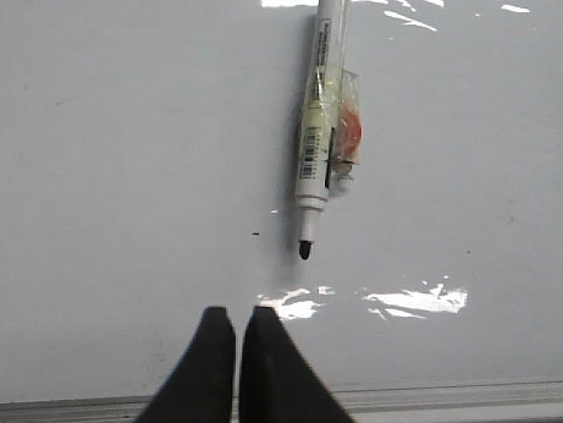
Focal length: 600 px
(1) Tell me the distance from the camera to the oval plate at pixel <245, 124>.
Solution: This image doesn't seem to have an oval plate in it.
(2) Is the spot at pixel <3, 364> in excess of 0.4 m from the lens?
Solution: No
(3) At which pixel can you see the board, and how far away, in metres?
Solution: <33, 154>, 0.269 m
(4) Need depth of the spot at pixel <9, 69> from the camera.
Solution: It's about 0.274 m away.
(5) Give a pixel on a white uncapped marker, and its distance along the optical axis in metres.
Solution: <321, 106>, 0.263 m
